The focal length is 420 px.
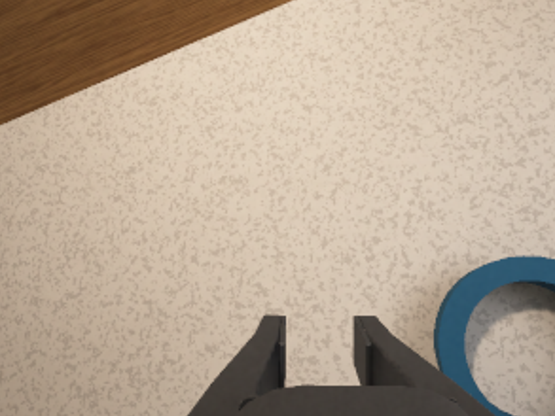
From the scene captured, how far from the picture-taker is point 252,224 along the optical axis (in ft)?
1.017

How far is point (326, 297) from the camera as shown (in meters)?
0.287

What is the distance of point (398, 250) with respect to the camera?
28.3 cm

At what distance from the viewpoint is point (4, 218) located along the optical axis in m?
0.362

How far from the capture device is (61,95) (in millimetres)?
1397

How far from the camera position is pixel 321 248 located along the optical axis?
0.967 ft

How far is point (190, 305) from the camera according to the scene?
0.308m
